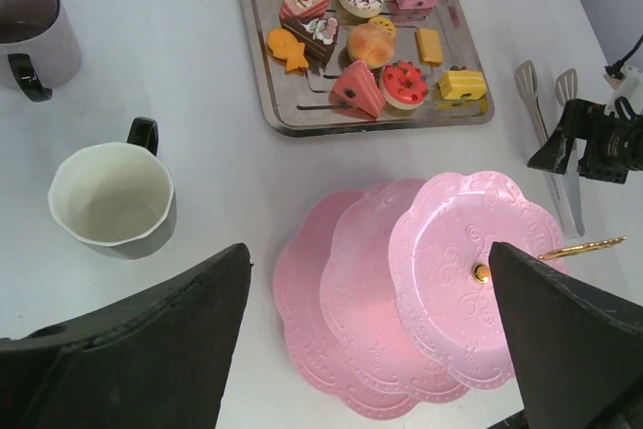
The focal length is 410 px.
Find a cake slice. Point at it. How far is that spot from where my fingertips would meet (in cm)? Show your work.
Where the fingertips would meet: pixel (370, 251), depth ≈ 14.9 cm
Cake slice: pixel (354, 87), depth ≈ 52.3 cm
Ahead = object depth - fingertip depth = 52.3 - 14.9 = 37.4 cm
Right of the fingertips ≈ -2.5 cm
Down from the fingertips ≈ -16.5 cm
Straight-line distance = sqrt(ahead^2 + right^2 + down^2) = sqrt(37.4^2 + (-2.5)^2 + (-16.5)^2) = 41.0 cm
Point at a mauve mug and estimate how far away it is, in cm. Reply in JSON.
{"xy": [25, 48], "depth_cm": 34.6}
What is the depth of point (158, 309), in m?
0.087
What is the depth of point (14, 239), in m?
0.371
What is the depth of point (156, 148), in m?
0.384
